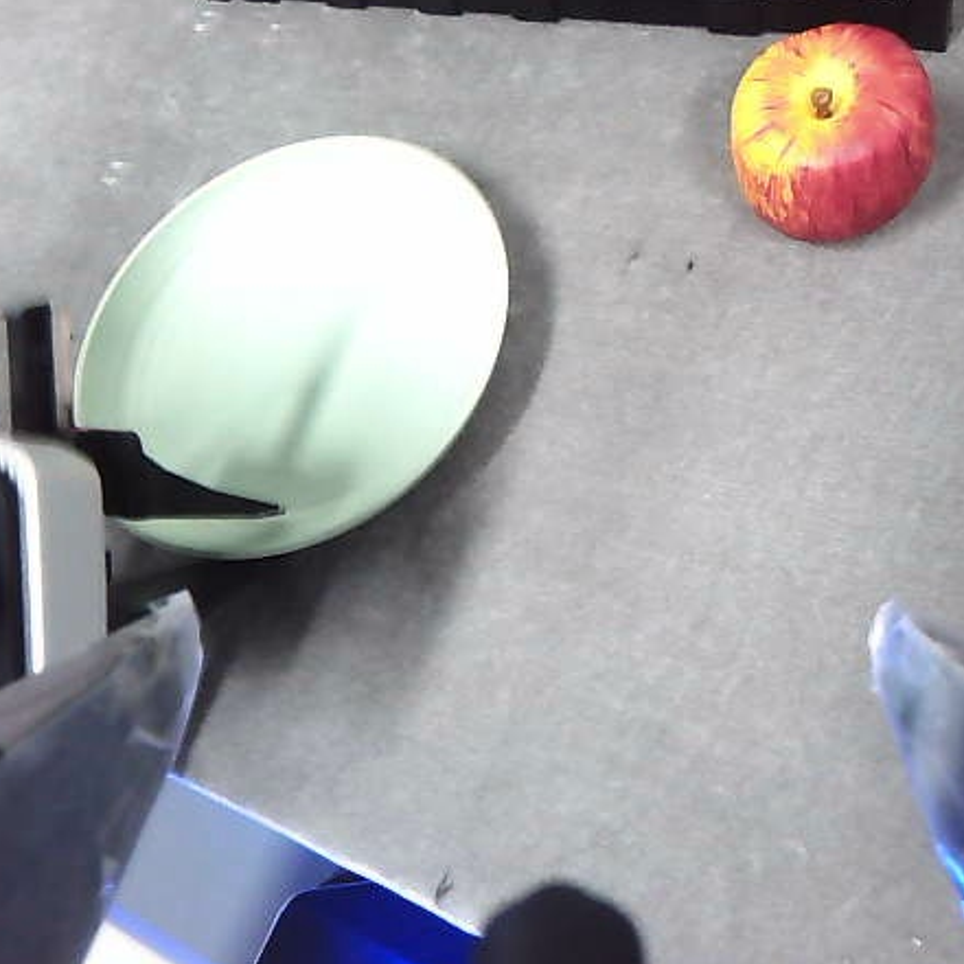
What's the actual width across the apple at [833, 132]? 69mm
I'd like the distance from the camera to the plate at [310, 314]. 444mm
